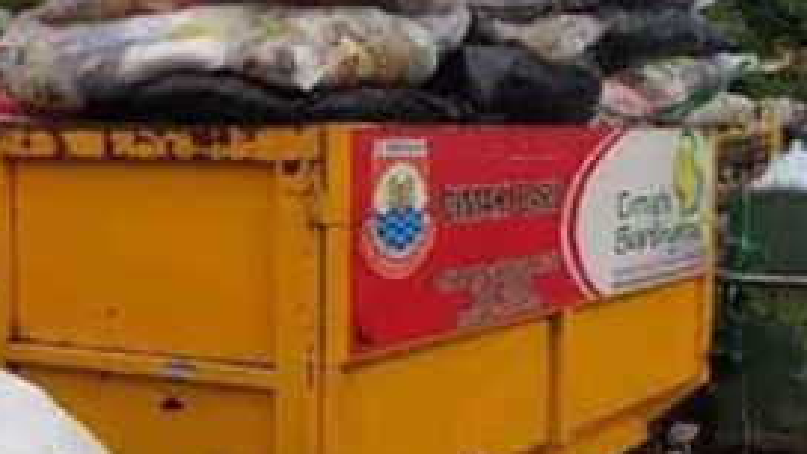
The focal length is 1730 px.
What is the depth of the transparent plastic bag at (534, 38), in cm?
460.9
